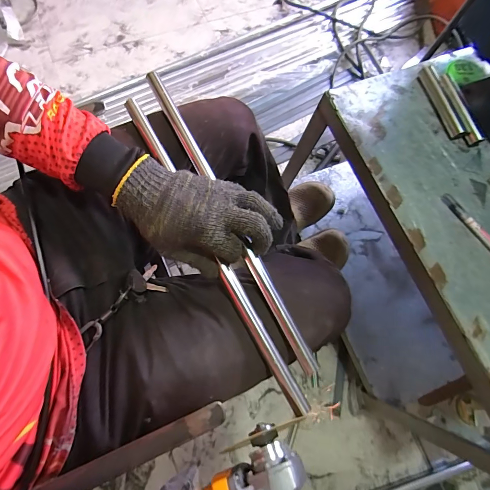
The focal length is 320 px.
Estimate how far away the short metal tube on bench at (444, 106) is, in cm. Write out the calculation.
Edges: (422, 67), (459, 138)
True size ~ 13.0 cm
Apparent size = sqrt((459 - 422)**2 + (138 - 67)**2) = 80 px
Distance from the camera = focal length * true size / apparent size = 320 * 13.0 / 80 = 52.0 cm
